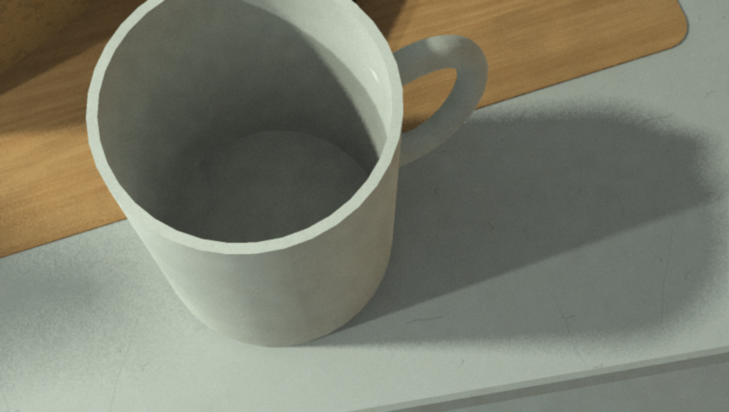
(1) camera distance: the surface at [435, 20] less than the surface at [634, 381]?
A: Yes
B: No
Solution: A: Yes
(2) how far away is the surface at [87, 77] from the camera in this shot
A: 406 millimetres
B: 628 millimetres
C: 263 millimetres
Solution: A: 406 millimetres
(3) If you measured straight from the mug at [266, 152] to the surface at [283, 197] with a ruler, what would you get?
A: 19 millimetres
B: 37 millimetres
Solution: A: 19 millimetres
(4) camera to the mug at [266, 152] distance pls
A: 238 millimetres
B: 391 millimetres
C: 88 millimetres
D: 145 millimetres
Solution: B: 391 millimetres
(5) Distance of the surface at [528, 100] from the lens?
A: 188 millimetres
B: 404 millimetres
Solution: B: 404 millimetres
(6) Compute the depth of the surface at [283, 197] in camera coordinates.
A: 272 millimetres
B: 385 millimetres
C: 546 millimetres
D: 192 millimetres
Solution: B: 385 millimetres
